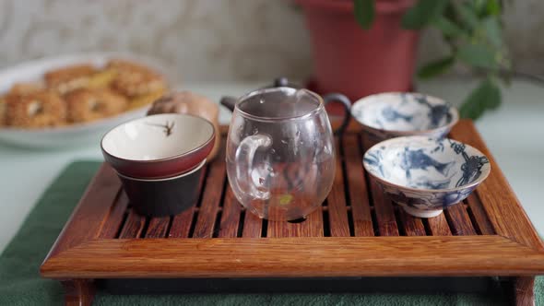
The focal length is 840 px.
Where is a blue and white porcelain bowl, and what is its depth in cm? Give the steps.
Location: (426, 172)
Edge pixels: (364, 168), (487, 175)
Apparent span = √((487 − 364)² + (175 − 168)²) = 123 px
Real span ≈ 8.9 cm
Depth = focal length × real span ÷ apparent span = 840 × 8.9 ÷ 123 = 60.8 cm
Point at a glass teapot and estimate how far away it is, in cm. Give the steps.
Location: (282, 150)
Edge pixels: (277, 218), (286, 80)
Apparent span = √((286 − 277)² + (218 − 80)²) = 138 px
Real span ≈ 9.5 cm
Depth = focal length × real span ÷ apparent span = 840 × 9.5 ÷ 138 = 57.8 cm
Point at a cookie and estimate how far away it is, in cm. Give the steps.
Location: (93, 104)
Edge pixels: (66, 107), (126, 101)
Apparent span = √((126 − 66)² + (107 − 101)²) = 60 px
Real span ≈ 5.8 cm
Depth = focal length × real span ÷ apparent span = 840 × 5.8 ÷ 60 = 81.2 cm
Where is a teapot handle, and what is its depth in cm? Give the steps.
Location: (248, 166)
Edge pixels: (250, 135), (253, 197)
Apparent span = √((253 − 250)² + (197 − 135)²) = 62 px
Real span ≈ 4.2 cm
Depth = focal length × real span ÷ apparent span = 840 × 4.2 ÷ 62 = 56.9 cm
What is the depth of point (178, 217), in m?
0.596
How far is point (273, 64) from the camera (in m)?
0.949
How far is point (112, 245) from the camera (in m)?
0.560
